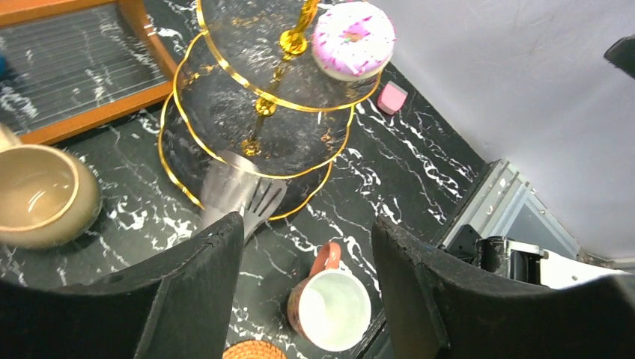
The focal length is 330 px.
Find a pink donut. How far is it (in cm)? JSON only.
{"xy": [353, 34], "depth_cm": 25.9}
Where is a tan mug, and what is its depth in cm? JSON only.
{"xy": [49, 186], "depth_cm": 35.5}
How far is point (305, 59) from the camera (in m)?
0.268
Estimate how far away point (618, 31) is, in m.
0.420
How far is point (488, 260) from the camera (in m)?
0.416
